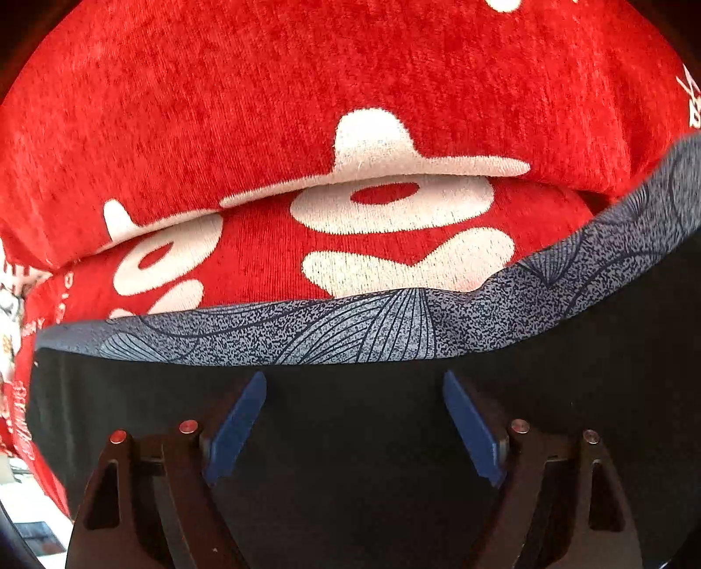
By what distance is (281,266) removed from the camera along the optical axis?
0.16 meters

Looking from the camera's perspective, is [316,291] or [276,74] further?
[316,291]

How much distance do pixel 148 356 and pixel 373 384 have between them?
0.15 meters

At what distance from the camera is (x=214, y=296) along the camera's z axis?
6.26 inches

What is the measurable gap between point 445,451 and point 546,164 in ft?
0.63

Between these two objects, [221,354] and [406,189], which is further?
[406,189]

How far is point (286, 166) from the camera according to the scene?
0.13 metres

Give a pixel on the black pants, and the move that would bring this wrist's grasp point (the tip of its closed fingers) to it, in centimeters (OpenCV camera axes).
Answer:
(350, 437), offset (-0.1, 2.8, -2.0)

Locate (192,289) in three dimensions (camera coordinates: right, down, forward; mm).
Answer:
(-111, -6, 164)

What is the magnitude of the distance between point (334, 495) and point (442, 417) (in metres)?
0.06

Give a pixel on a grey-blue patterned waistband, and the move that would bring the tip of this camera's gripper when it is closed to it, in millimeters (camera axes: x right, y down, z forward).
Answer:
(307, 332), offset (-21, -19, -4)

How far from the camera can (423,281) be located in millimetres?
142

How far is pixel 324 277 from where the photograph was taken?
0.499 feet

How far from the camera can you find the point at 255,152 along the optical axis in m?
0.12

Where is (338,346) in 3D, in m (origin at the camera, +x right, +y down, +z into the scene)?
(-0.007, 0.023, 0.125)

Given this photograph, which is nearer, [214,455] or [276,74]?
[214,455]

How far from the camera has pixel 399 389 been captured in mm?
117

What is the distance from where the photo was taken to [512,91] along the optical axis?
0.10 metres

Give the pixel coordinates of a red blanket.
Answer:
(219, 109)
